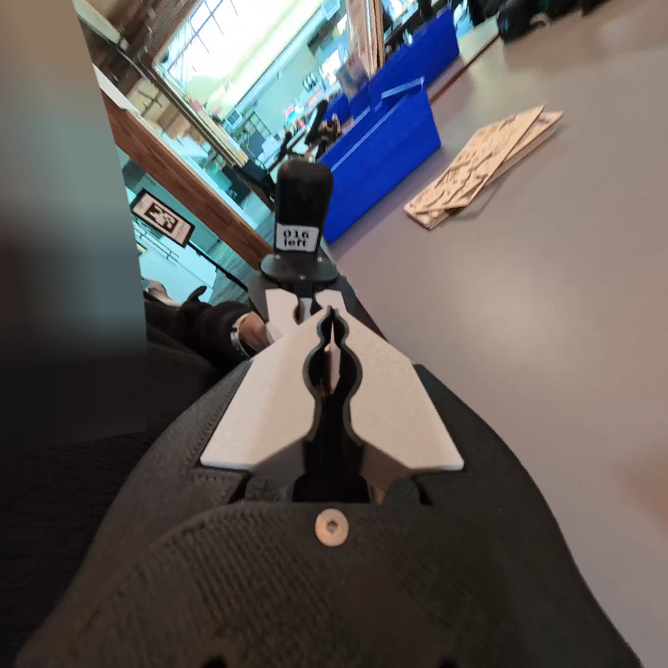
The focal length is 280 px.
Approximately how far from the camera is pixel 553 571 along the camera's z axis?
0.048m

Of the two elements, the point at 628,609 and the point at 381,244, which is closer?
the point at 628,609

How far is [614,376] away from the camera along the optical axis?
0.160m

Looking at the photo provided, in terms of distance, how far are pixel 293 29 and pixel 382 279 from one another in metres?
6.662

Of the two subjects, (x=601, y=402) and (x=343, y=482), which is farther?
(x=343, y=482)

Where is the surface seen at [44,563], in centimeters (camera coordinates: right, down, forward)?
(-14.1, 11.2, 13.7)

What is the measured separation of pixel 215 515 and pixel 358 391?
4.6 cm

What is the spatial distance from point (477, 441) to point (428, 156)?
1.924 feet

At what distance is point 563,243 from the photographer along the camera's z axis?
0.231 metres

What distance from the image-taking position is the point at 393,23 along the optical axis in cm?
364.0

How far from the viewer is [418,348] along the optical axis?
26.4 centimetres

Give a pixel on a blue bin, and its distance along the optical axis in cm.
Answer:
(379,162), 49.9 cm

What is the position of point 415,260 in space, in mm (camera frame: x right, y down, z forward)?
(103, -92, 352)

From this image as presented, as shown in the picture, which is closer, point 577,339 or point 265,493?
point 265,493

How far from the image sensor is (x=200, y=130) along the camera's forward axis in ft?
15.253

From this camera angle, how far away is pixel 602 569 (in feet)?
0.405

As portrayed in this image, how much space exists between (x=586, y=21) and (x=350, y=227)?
1.531ft

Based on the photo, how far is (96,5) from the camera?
3.586m
